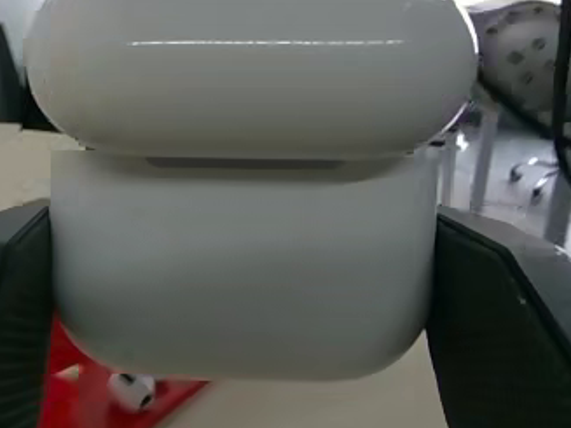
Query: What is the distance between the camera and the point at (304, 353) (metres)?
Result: From the lens, the point at (304, 353) is about 0.088 m away.
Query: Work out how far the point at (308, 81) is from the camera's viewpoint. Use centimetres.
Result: The depth of the point at (308, 81) is 7.8 cm.
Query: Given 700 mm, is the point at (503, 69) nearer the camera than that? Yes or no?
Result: yes
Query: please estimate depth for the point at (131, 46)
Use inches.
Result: The depth of the point at (131, 46) is 3.0 in.
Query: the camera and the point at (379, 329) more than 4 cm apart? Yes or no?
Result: yes
